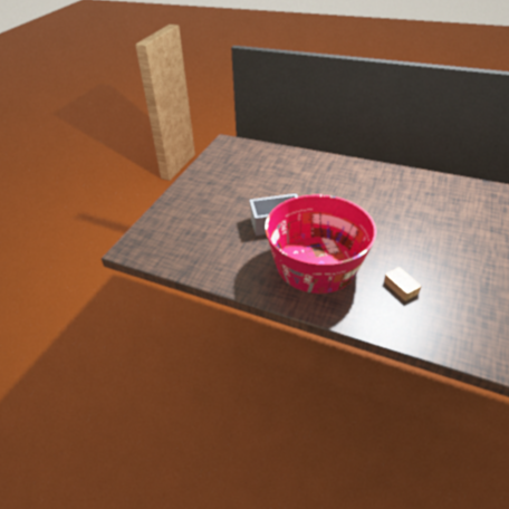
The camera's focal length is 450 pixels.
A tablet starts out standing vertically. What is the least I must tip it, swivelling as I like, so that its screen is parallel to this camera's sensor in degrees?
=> 43
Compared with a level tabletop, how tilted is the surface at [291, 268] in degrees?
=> 78
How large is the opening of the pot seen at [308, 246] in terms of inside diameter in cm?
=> 22
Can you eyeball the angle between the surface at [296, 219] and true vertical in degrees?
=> 13
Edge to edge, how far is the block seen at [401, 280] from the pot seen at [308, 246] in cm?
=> 5
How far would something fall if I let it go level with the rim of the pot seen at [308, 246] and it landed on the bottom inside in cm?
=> 10
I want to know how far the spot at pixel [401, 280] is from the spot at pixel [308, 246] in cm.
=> 22
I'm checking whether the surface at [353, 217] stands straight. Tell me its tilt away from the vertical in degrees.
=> 11
